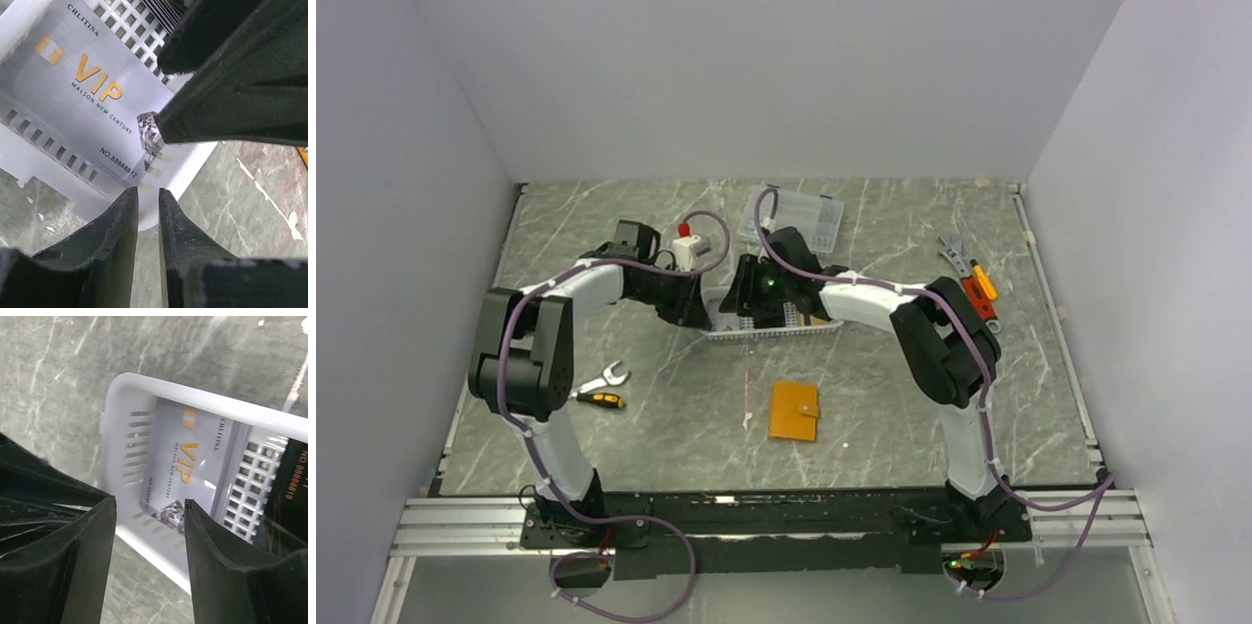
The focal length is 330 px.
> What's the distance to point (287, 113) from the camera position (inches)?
4.3 in
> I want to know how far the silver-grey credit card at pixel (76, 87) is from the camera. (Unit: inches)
6.1 in
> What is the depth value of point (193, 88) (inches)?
4.1 in
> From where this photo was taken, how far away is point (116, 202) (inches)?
4.8 in
